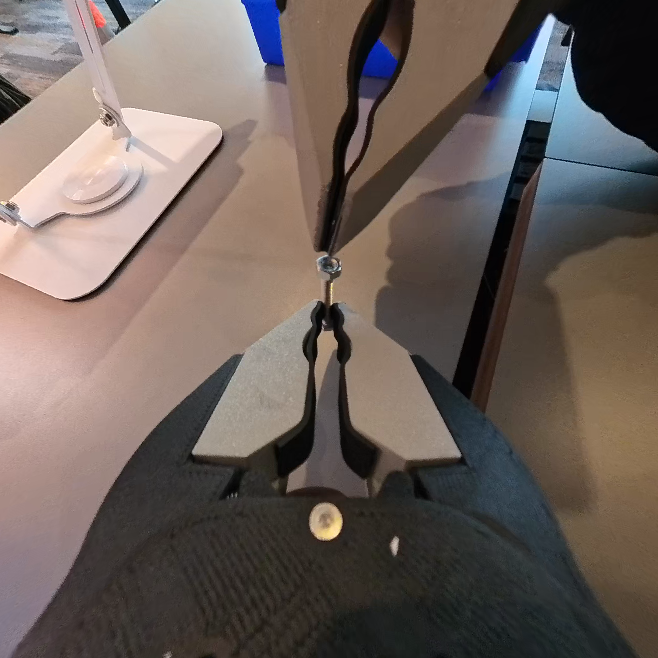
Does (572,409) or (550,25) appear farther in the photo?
(550,25)

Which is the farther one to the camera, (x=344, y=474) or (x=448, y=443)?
(x=344, y=474)

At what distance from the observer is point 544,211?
8.15 inches

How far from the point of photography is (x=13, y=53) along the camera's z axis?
2.389 m

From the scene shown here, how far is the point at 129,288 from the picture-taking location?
219 mm

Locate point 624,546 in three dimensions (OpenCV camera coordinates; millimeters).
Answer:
(136, 100, 127)

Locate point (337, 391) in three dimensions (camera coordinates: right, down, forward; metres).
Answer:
(0.005, 0.039, 0.170)

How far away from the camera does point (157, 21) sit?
41.9cm

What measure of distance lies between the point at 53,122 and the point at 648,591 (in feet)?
2.073

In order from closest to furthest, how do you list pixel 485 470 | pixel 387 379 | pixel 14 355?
pixel 485 470 < pixel 387 379 < pixel 14 355

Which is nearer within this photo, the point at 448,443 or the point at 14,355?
the point at 448,443

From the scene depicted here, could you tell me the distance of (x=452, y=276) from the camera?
19.3cm

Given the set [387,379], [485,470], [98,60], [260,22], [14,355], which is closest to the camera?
[485,470]

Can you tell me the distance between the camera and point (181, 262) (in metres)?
0.224

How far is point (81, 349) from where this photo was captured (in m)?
0.201

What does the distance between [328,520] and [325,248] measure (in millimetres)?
85

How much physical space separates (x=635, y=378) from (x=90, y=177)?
447mm

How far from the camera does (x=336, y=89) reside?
78 mm

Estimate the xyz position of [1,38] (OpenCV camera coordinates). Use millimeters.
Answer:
(-3024, -2689, 2552)

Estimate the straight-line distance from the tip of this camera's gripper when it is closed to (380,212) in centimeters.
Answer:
11.4

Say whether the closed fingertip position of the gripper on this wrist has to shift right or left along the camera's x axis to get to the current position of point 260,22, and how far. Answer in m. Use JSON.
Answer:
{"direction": "left", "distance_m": 0.073}

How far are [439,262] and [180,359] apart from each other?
0.639 feet

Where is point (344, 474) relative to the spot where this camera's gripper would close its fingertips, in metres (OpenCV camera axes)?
(0.009, 0.095, -0.001)

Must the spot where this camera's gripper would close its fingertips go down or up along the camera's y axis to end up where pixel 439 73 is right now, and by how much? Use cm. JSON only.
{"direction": "up", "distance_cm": 5.2}

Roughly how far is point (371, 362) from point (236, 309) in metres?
0.139

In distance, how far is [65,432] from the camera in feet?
0.581

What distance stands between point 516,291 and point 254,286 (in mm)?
183
